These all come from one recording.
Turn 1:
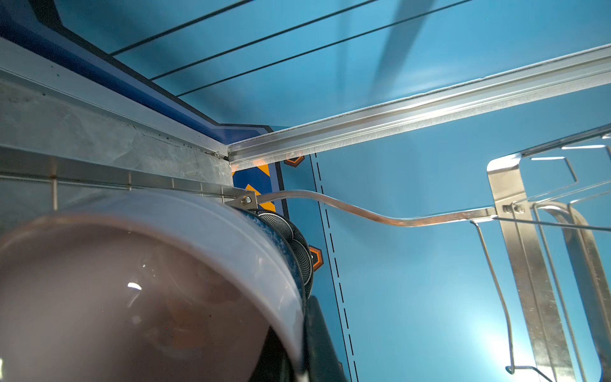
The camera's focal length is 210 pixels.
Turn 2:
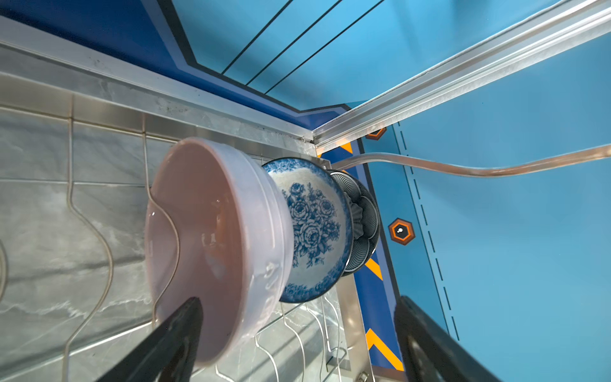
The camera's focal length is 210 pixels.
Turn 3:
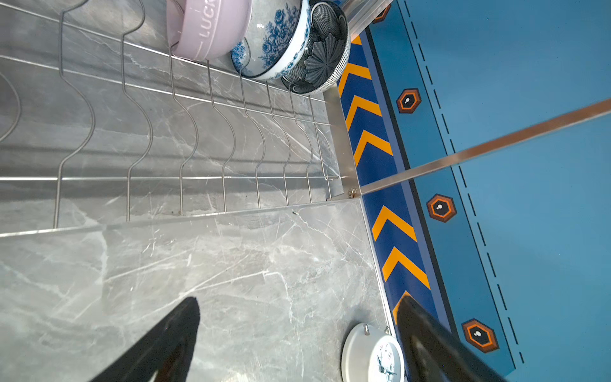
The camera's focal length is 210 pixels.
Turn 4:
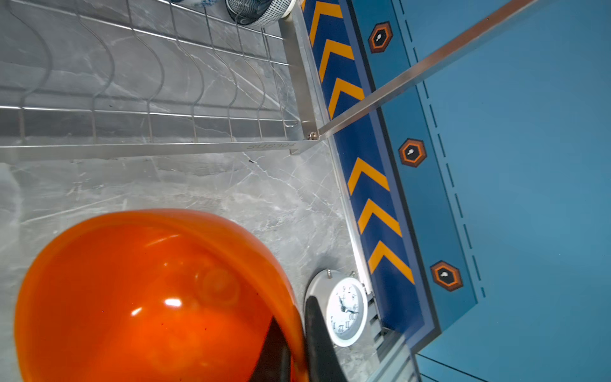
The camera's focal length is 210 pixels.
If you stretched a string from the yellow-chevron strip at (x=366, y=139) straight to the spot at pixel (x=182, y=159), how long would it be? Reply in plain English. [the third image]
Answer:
38.6 centimeters or so.
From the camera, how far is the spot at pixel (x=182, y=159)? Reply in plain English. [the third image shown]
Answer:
It's 24.1 centimeters away.
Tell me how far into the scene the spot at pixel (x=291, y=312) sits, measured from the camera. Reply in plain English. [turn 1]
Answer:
7.2 centimeters.
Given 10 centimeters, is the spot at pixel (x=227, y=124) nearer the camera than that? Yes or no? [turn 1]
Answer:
No.
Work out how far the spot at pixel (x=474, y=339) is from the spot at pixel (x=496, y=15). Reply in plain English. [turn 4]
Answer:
It comes to 40.8 centimeters.
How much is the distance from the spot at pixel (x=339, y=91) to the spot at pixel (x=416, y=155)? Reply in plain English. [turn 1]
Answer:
roughly 19.7 centimeters
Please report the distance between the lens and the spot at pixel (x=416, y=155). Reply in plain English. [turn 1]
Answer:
39.8 centimeters.
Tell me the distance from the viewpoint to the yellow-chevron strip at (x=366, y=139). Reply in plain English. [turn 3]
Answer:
49.2 centimeters.
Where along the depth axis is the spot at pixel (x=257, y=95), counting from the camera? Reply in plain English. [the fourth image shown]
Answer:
Approximately 32.6 centimeters.
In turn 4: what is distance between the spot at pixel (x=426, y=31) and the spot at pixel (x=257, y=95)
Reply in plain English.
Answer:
~27.0 centimeters
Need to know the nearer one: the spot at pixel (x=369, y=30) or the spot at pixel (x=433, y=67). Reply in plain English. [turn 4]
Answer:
The spot at pixel (x=433, y=67) sits closer.
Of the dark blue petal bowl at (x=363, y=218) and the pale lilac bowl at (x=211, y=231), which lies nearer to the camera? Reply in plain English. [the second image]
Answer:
The pale lilac bowl is the nearer one.
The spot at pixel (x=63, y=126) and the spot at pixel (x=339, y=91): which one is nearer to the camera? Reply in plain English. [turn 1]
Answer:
Should be the spot at pixel (x=63, y=126).
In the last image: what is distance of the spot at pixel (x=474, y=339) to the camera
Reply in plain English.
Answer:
I'd estimate 33.6 centimeters.
